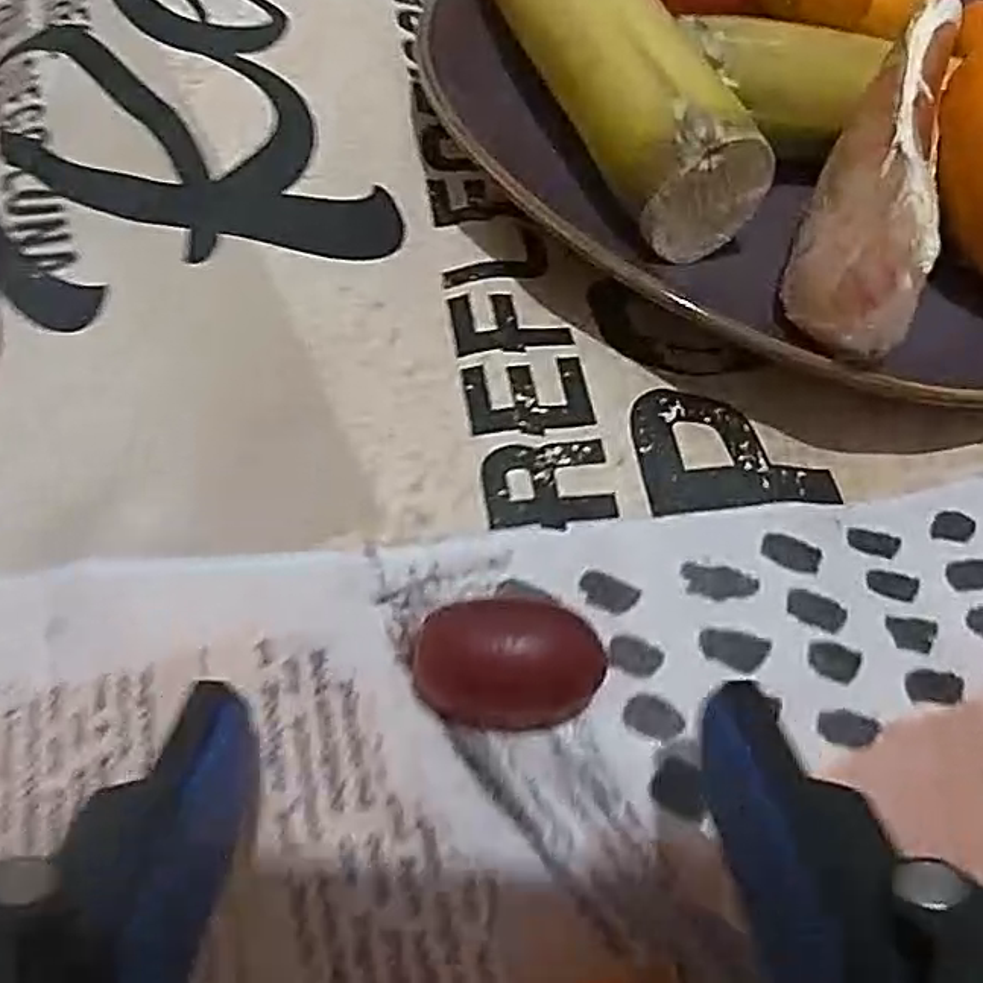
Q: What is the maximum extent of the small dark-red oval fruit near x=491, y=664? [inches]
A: Looks like 1.1 in.
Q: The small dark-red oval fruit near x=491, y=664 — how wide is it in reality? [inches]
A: Close to 0.8 in.
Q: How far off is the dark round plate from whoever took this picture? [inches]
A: Its depth is about 7.4 in.
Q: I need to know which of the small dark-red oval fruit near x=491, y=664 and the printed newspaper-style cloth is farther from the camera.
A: That would be the printed newspaper-style cloth.
